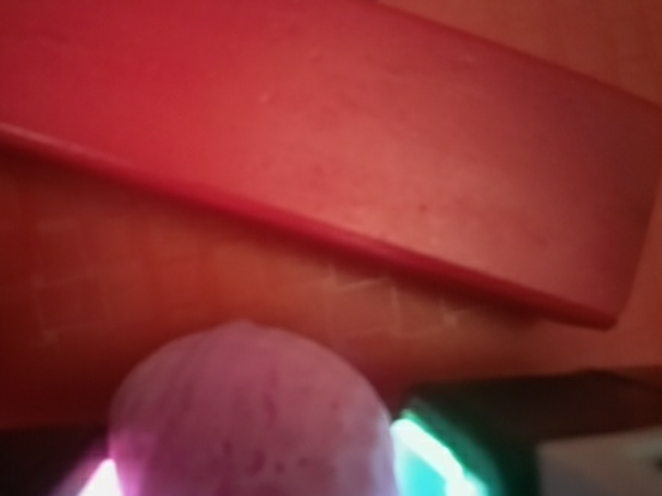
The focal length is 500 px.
From the lens, the point at column 248, row 279 is about 70 mm away.
In camera coordinates, the point at column 278, row 264 has a depth of 71 mm.
Seen from the camera, the point at column 311, row 275 lies at a depth of 72 mm.
Taking depth into account, the point at column 248, row 279 and the point at column 278, row 264 are 5 mm apart.
The point at column 463, row 339 and the point at column 258, row 168 differ in depth, and the closer of them is the point at column 258, row 168.
The point at column 18, row 223 appears at a camera distance of 64 mm.
From the point at column 258, row 168 to the point at column 501, row 318 it is 45 mm.
The point at column 501, row 318 lies at roughly 78 mm from the camera.
